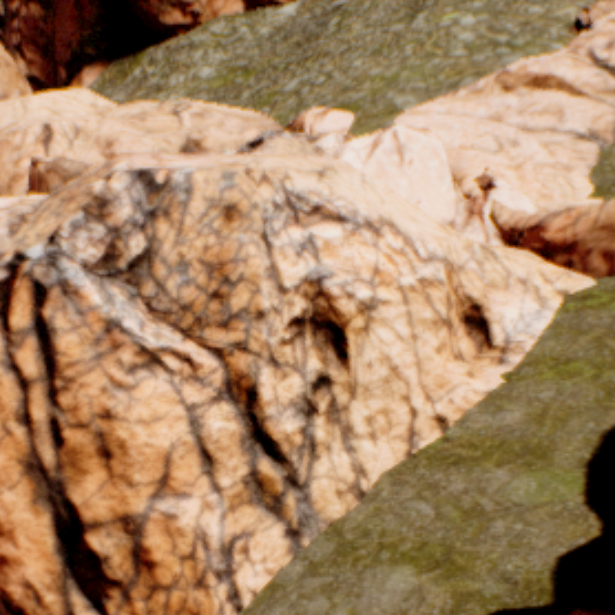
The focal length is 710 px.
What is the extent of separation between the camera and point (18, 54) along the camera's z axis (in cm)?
6088

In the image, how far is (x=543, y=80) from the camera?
28469 millimetres

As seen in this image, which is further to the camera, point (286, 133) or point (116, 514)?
point (286, 133)

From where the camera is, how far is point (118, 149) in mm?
29157

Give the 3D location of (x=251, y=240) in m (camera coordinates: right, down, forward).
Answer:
(-1.17, -1.23, 14.76)

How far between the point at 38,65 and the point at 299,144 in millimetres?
45617

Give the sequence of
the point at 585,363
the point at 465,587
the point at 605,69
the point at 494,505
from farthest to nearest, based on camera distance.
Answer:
the point at 605,69
the point at 585,363
the point at 494,505
the point at 465,587

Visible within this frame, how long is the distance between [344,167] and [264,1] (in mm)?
37834

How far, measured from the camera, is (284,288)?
1445 centimetres

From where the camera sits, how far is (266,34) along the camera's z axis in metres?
48.7

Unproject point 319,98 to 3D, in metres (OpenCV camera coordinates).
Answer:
(0.43, -9.27, 35.67)

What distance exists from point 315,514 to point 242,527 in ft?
5.30

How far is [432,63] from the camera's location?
3459cm

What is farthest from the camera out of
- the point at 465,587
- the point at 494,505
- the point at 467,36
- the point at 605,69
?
the point at 467,36

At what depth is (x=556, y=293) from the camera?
1912 cm

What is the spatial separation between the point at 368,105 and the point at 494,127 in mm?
7276

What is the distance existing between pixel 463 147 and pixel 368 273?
39.6 feet

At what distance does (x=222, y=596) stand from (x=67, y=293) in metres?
6.61

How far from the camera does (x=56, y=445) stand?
13.5 metres

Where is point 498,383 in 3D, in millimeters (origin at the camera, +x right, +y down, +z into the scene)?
(4347, 1863, 16493)

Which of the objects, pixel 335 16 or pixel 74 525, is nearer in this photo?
pixel 74 525

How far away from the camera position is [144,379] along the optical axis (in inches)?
532

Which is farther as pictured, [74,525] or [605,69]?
[605,69]
